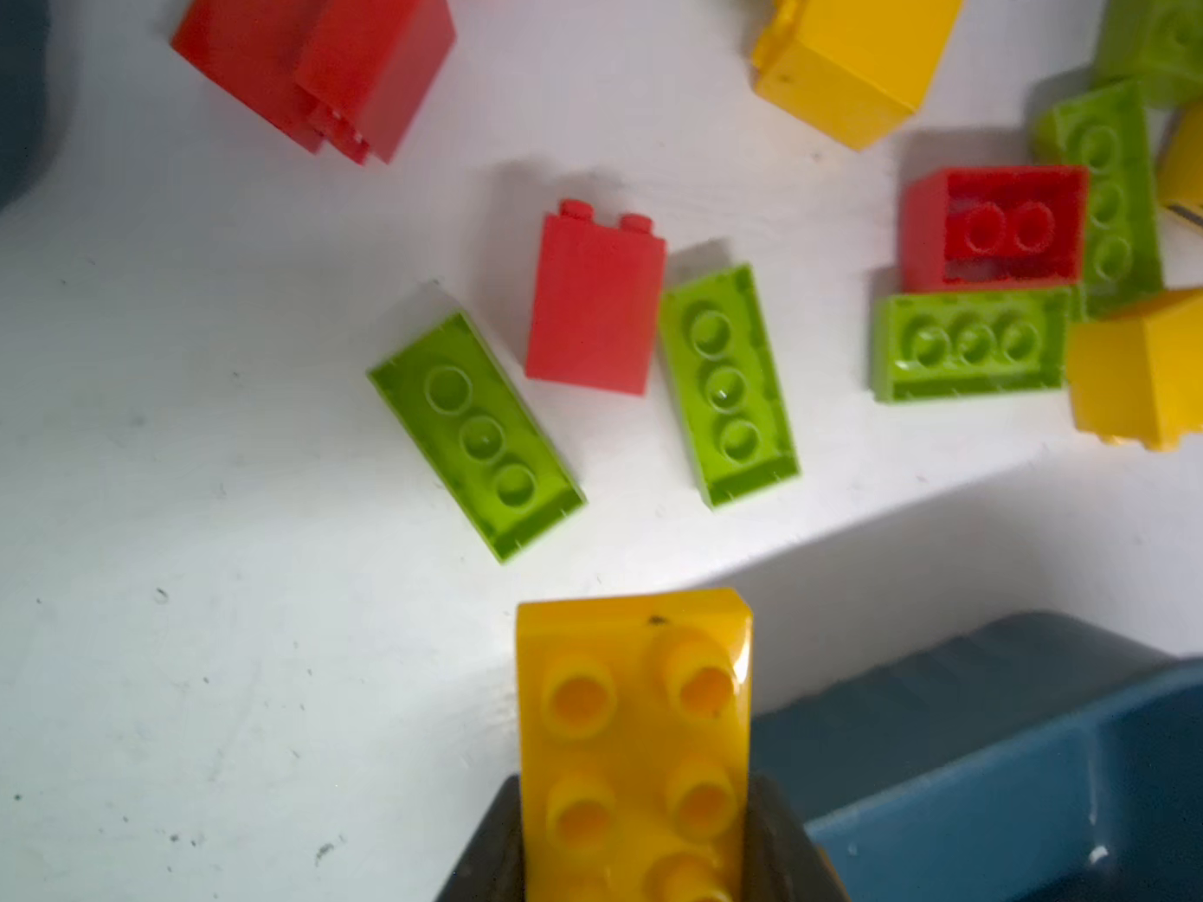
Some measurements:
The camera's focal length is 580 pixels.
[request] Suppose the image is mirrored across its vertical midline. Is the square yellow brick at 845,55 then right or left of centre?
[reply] left
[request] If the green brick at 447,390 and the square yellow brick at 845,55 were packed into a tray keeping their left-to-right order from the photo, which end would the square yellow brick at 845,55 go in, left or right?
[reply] right
